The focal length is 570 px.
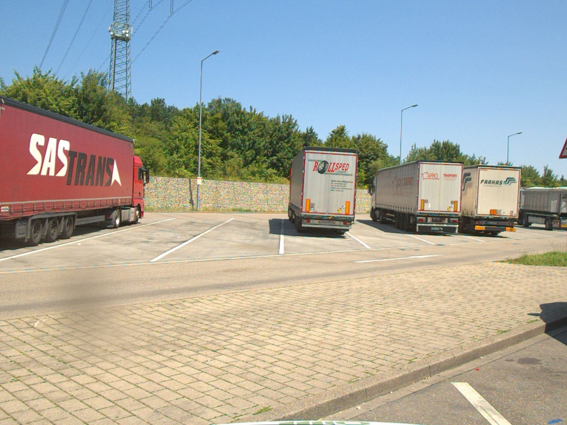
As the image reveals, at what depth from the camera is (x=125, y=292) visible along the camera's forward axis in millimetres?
9599

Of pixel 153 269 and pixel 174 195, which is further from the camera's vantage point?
pixel 174 195

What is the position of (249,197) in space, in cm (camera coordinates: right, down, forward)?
(-317, -128, 5297)

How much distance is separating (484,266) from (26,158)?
12.9 m

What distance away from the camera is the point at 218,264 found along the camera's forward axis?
49.7 feet

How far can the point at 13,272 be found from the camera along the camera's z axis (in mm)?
12898

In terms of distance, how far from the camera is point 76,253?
54.2ft

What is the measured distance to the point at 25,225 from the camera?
1687 centimetres

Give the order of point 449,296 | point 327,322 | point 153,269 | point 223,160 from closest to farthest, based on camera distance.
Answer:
point 327,322 < point 449,296 < point 153,269 < point 223,160

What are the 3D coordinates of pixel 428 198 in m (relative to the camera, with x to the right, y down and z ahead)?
(8.16, -0.75, 31.95)

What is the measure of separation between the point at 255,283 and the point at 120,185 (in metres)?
16.9

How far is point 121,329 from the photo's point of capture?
6378mm

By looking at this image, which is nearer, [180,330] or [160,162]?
[180,330]

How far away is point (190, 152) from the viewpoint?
2012 inches

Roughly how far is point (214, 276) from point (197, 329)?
5762 mm

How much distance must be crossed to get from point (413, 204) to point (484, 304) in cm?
2455

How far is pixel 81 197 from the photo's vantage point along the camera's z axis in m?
21.2

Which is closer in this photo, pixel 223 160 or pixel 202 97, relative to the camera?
pixel 202 97

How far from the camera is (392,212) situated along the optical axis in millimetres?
41348

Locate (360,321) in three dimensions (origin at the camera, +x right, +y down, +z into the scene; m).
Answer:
(0.96, 1.30, 7.14)

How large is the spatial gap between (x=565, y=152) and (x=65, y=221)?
16.5 metres

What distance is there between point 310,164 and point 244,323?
2007cm

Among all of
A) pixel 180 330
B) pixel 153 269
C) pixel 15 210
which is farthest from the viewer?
pixel 15 210
